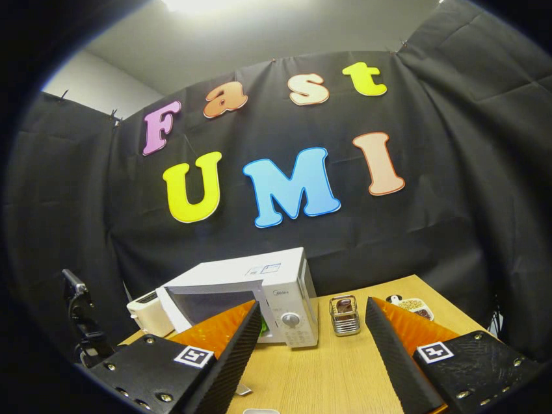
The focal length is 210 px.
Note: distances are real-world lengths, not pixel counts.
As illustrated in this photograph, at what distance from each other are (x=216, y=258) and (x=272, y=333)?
47.0 centimetres

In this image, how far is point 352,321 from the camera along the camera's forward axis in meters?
0.435

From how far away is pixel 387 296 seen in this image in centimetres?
57.6

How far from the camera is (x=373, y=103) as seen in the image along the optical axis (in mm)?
773

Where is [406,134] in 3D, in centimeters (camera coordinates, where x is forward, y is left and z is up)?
(72.6, -54.8, 36.9)

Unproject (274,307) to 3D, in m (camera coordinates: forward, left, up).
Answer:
(0.418, 0.011, -0.254)

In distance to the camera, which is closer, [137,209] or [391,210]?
[391,210]

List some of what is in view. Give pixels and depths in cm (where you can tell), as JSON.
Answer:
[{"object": "microwave oven", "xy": [276, 290], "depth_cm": 41.5}, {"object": "wooden desk", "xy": [329, 381]}]

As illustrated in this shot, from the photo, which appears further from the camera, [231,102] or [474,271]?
[231,102]

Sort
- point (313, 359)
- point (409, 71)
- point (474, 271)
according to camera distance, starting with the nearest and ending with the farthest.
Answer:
point (313, 359)
point (474, 271)
point (409, 71)

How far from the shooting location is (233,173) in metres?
0.860

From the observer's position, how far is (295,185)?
811mm

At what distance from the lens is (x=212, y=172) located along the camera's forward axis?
0.873 meters

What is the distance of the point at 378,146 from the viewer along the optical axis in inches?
29.78

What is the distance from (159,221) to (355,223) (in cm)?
89.1

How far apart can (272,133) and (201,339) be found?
0.879 m

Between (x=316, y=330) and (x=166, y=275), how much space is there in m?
0.789

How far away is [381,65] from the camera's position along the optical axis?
0.776 m
